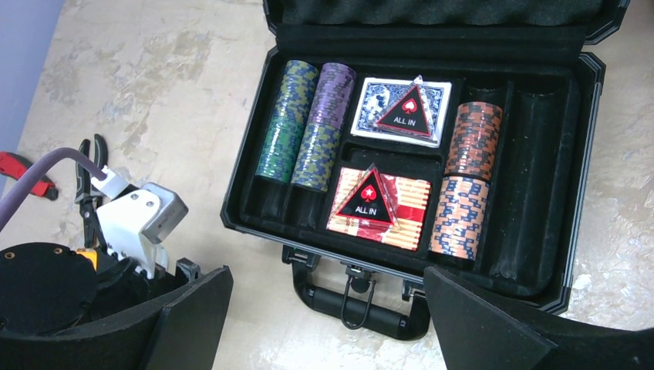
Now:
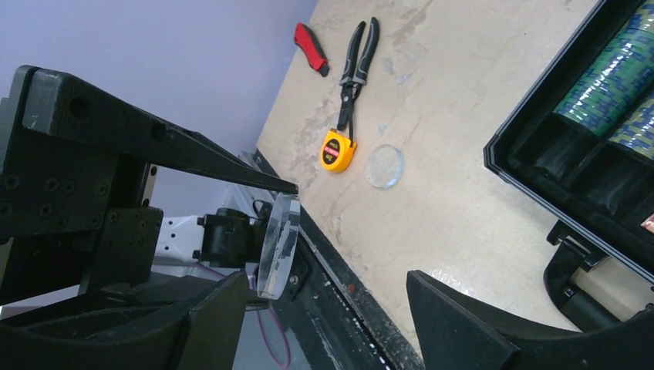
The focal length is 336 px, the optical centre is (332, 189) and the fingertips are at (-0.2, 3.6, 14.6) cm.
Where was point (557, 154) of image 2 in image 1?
[272, 202]
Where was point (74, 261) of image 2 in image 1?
out of view
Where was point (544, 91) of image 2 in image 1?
[244, 163]
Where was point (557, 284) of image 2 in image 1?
[303, 291]
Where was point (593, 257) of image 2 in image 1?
[310, 260]
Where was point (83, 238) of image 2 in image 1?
out of view
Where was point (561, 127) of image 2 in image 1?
[266, 183]
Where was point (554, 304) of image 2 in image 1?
[310, 308]
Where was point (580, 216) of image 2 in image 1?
[294, 236]
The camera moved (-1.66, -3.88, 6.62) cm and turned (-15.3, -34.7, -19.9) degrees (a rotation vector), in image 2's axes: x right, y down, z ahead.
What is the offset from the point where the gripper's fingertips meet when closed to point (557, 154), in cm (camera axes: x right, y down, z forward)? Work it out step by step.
Same point in image 1: (272, 202)
Lens distortion: too large to triangulate
Depth by eye: about 27.8 cm
Right of the camera: about 18.8 cm
Down from the camera: about -2.9 cm
From the fingertips = (right, down, depth) - fingertips = (18.8, -2.9, 27.8) - (-0.2, 3.6, 14.6) = (19.0, -6.5, 13.2) cm
Is that point where the fingertips would close? no
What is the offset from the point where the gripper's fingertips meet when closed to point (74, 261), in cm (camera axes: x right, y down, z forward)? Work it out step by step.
Same point in image 1: out of view, so can't triangulate
Depth by eye: about 16.1 cm
Right of the camera: about -12.6 cm
Down from the camera: about 3.5 cm
From the fingertips = (right, down, depth) - fingertips = (-12.6, 3.5, 16.1) - (-0.2, 3.6, 14.6) = (-12.4, -0.1, 1.5) cm
Is that point where the fingertips would close? no
